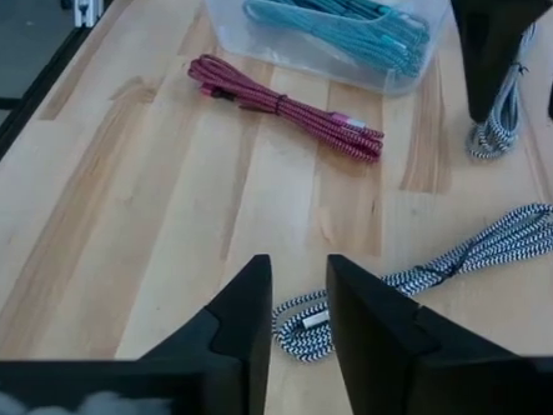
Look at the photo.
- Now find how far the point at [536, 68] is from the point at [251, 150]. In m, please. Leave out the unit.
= 0.227
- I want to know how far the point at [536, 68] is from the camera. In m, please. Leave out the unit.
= 0.310
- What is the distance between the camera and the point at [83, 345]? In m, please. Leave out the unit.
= 0.211
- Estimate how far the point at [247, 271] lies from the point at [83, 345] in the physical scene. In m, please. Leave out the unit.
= 0.163
